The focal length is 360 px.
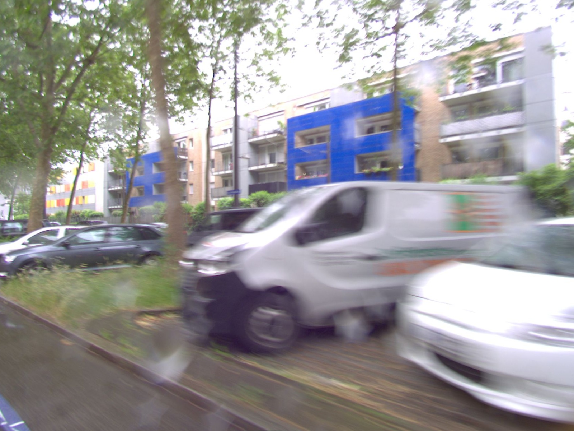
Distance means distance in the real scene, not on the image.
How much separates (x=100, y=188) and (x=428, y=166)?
5592cm

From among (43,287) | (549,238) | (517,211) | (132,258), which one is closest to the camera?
(549,238)

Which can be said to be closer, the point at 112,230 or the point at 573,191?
the point at 573,191

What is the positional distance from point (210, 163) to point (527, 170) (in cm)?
1937

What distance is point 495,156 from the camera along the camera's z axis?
24.1m

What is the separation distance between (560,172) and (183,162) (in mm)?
37087

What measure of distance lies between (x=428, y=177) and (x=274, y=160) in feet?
49.2

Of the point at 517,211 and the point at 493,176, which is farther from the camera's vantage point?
the point at 493,176

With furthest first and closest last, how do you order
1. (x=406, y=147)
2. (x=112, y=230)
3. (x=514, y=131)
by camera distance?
(x=112, y=230)
(x=406, y=147)
(x=514, y=131)

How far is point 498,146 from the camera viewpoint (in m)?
23.6

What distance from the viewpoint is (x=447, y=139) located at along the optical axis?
24131 millimetres

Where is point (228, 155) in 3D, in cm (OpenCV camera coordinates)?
(-636, -629, 3838)

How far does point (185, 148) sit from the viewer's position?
4531cm

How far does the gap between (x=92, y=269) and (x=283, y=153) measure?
2779 cm

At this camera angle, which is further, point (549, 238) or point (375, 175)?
point (375, 175)

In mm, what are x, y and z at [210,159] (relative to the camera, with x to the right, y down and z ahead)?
(-4067, -2886, 18853)

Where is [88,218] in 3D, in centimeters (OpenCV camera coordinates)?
(-2972, 44, 5242)

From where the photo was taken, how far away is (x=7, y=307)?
7158 mm

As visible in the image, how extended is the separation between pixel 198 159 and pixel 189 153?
7.42ft

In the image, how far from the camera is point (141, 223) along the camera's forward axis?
42.3 meters

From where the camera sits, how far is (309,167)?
101 ft

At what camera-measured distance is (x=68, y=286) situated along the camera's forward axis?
8297mm

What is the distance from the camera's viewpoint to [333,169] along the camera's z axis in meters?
29.3
